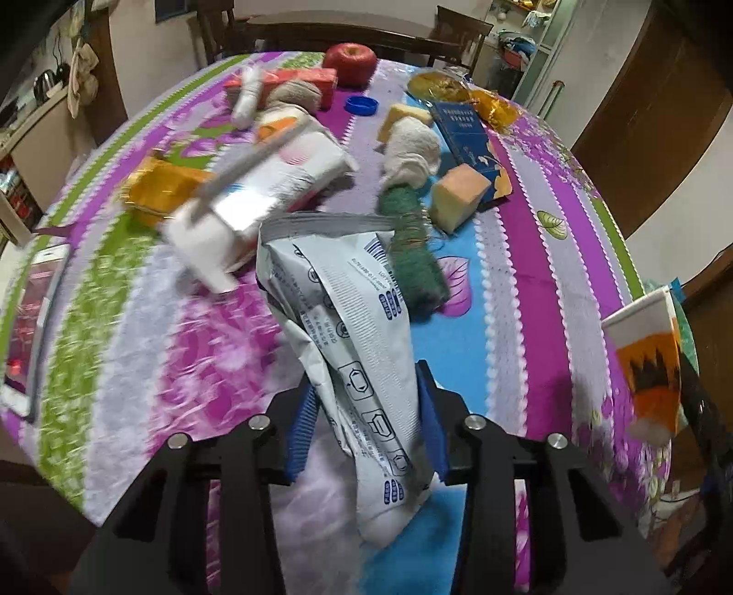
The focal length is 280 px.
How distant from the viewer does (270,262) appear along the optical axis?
0.097 meters

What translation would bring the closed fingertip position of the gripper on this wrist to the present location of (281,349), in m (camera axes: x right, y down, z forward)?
(-0.046, -0.012, 0.011)

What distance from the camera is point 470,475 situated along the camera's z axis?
0.062 m

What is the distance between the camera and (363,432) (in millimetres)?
102

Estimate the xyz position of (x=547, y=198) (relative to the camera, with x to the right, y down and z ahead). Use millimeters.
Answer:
(207, -124, 264)

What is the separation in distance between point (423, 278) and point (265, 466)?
12.3 centimetres

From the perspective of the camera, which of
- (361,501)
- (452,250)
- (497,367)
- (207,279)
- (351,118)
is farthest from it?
(351,118)

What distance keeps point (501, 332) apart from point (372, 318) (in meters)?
0.111

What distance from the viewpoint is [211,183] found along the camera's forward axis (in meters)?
0.131

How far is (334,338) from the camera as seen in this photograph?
0.099 metres

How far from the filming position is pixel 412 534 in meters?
0.107

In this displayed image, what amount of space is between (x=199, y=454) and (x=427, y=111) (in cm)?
28.4

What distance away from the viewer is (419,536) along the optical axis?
0.348ft

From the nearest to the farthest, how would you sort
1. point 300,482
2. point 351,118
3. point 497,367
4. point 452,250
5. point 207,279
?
point 300,482
point 207,279
point 497,367
point 452,250
point 351,118

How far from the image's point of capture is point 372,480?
9.6 centimetres

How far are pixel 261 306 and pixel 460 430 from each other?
0.395 feet

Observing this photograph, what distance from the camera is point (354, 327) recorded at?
0.096 metres

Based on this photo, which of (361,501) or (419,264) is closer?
(361,501)

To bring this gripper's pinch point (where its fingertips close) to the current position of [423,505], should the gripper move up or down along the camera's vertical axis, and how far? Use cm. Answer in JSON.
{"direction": "down", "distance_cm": 6.6}

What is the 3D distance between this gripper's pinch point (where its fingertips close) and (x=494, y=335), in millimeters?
89

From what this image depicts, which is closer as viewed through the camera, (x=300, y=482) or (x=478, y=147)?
(x=300, y=482)

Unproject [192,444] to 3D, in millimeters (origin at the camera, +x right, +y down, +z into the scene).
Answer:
(-52, 41, 64)

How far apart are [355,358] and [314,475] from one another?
68 millimetres

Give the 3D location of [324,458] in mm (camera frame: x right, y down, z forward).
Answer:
(-22, 73, 120)

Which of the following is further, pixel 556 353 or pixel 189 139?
pixel 189 139

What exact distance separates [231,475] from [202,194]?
14.0cm

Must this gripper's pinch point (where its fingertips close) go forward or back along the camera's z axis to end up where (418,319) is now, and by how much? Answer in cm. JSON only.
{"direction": "forward", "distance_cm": 3.3}
